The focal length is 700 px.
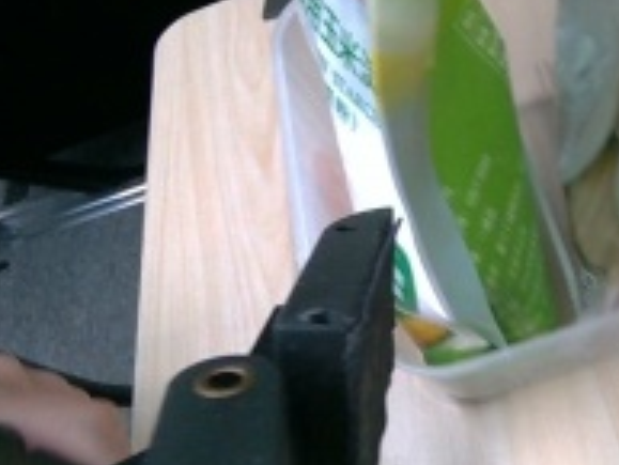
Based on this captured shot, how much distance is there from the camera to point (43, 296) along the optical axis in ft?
4.365

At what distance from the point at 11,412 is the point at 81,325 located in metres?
1.130

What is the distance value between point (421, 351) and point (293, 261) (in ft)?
0.374

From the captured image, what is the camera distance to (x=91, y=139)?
126.2 centimetres

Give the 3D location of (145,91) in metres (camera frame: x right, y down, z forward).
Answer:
(-0.246, -0.220, 1.146)

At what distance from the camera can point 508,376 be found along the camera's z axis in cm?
22.6

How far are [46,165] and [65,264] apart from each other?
179mm

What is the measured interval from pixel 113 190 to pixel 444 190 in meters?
1.275

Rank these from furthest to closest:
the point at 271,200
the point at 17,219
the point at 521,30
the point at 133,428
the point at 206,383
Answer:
the point at 17,219, the point at 271,200, the point at 133,428, the point at 521,30, the point at 206,383

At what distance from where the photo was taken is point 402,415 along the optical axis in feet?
0.852

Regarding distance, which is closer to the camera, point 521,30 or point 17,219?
point 521,30

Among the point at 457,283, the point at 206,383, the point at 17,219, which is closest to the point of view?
the point at 206,383

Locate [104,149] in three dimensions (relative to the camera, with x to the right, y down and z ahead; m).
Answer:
(-0.363, -0.154, 1.363)

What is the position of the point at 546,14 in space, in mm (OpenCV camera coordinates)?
(97, -90, 272)

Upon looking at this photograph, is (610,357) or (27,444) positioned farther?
(610,357)

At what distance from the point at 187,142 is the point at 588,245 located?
0.244 m

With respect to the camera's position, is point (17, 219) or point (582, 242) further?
point (17, 219)

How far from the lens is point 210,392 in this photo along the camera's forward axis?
0.235 ft

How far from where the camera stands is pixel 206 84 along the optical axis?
407 millimetres

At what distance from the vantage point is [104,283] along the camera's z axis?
1.289 m

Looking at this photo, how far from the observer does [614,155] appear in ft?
0.626

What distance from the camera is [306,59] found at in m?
0.259
